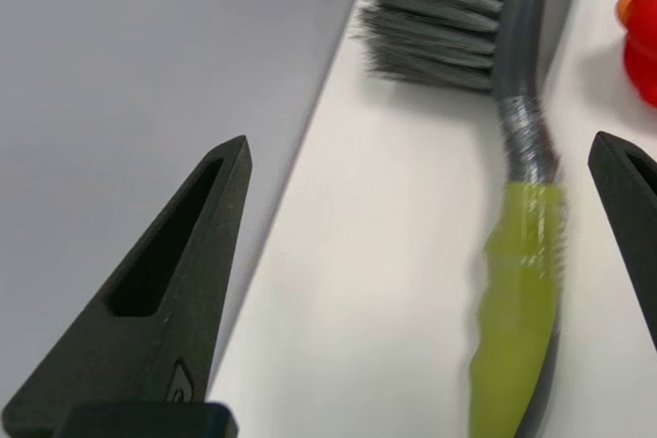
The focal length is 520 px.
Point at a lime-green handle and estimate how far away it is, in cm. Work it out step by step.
Pixel: (523, 279)
Opposite edges: (480, 310), (553, 319)
Size in the image = √((553 - 480)² + (319 - 310)²) = 74 px
Physical size ≈ 2.7 cm
Distance from the camera = focal length · physical size / size in the image = 520 · 2.7 / 74 = 19.0 cm
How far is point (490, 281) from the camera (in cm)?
20.0
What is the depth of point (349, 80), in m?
0.28
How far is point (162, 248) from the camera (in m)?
0.09
